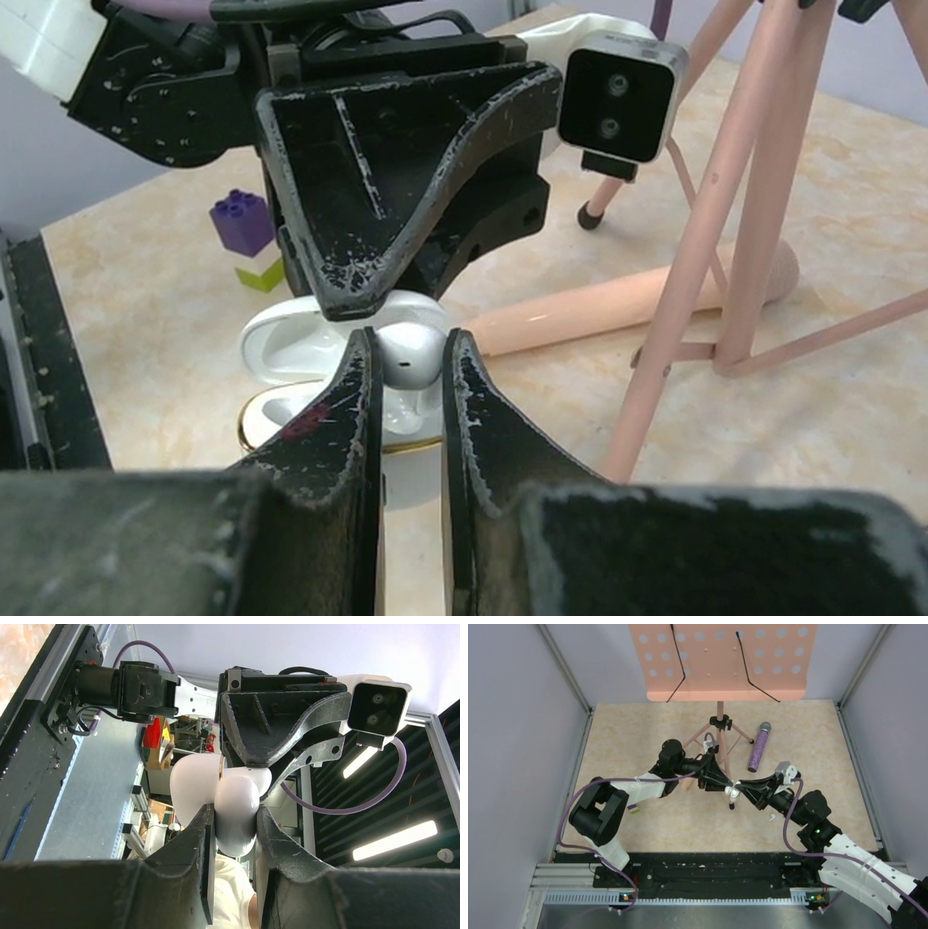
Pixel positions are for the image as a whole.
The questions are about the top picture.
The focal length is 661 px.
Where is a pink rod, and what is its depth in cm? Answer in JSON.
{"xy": [614, 311], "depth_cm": 44.1}
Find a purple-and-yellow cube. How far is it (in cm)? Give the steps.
Position in the image: (245, 224)
Endpoints: (229, 193), (274, 287)
Apparent size = √((274 − 229)² + (287 − 193)²) = 104 px
Physical size ≈ 8.6 cm
Depth = focal length × physical size / apparent size = 661 × 8.6 / 104 = 54.7 cm
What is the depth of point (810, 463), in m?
0.367
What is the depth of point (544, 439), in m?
0.089
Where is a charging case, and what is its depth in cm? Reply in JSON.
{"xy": [284, 332], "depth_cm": 15.6}
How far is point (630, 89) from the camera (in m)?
0.246
